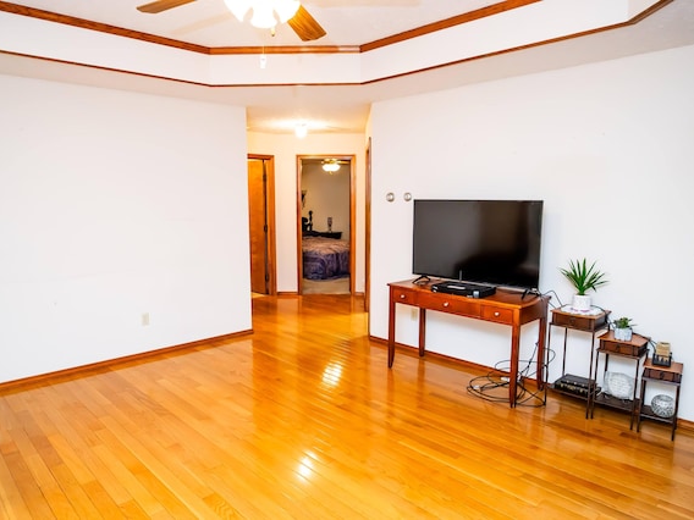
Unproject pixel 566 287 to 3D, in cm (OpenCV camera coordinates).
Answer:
(165, 21, 362)

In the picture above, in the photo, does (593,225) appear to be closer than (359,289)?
Yes

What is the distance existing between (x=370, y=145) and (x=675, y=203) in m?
2.72

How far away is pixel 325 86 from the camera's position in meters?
4.03

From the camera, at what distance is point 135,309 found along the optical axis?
430 cm

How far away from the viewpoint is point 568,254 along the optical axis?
359 centimetres

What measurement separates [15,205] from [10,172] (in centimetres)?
25

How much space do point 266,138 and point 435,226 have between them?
12.6ft

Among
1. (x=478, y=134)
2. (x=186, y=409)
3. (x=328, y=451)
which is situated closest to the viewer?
(x=328, y=451)

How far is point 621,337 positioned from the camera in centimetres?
316

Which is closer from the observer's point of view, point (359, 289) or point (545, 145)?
point (545, 145)

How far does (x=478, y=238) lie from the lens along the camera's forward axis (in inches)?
149

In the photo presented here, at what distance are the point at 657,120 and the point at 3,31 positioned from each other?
14.0ft

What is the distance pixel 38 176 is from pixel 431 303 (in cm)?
329

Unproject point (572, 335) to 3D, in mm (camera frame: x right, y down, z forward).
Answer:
(1690, 564, 3616)

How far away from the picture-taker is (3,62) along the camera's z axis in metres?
3.22

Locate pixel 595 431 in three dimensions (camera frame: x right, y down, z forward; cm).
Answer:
(158, 109, 306)

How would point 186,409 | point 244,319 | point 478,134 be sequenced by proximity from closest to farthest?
point 186,409
point 478,134
point 244,319

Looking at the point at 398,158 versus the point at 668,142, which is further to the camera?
the point at 398,158

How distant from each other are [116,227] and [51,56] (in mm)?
1466

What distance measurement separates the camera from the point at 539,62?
3.36m

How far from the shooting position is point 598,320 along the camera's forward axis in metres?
3.21

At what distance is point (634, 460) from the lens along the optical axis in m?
2.72
